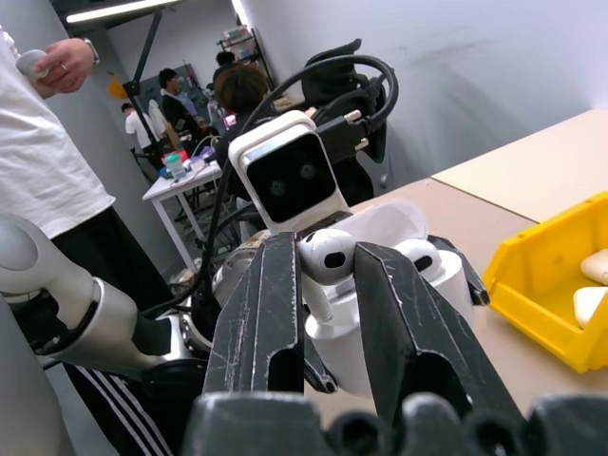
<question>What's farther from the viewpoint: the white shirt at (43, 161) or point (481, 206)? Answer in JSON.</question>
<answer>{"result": "white shirt at (43, 161)"}</answer>
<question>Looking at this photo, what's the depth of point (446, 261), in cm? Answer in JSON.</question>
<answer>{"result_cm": 15.5}</answer>
